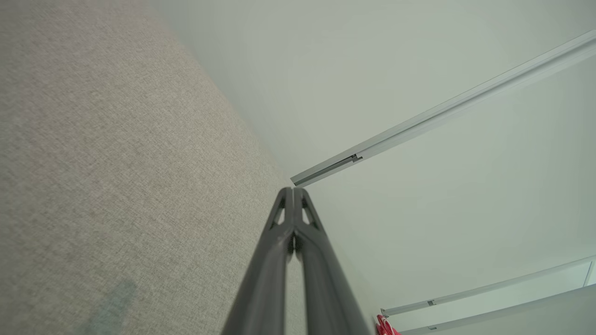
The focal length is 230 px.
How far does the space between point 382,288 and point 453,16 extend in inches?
47.29

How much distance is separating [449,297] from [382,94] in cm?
124.1

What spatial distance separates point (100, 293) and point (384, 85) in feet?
2.37

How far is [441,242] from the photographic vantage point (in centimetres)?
100.9

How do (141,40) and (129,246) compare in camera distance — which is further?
(141,40)

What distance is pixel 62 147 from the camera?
143 millimetres

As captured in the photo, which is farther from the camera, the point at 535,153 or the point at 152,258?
the point at 535,153

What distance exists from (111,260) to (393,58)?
2.339ft

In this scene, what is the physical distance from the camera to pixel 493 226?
951 mm

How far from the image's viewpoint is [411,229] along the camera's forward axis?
0.97m

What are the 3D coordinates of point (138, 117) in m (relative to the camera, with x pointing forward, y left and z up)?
(0.206, 0.149, 0.055)

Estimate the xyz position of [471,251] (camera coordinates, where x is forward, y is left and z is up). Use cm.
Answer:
(103.9, -80.5, -35.6)

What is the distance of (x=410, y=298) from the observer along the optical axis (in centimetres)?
125.9

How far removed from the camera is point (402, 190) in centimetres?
86.2

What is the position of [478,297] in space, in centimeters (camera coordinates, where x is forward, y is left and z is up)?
(121.8, -99.6, -67.8)

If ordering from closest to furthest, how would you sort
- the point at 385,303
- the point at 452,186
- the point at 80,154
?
the point at 80,154 < the point at 452,186 < the point at 385,303

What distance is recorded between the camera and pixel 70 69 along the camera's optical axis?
0.17m

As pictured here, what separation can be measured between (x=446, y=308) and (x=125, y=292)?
1626 mm

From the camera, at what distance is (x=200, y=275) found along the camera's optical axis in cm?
19.2

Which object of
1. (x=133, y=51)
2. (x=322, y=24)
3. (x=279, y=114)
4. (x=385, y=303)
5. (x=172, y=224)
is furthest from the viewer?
(x=385, y=303)

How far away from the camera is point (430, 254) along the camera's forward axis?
41.56 inches

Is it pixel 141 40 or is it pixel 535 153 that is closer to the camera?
pixel 141 40

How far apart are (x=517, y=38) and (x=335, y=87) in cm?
49.2
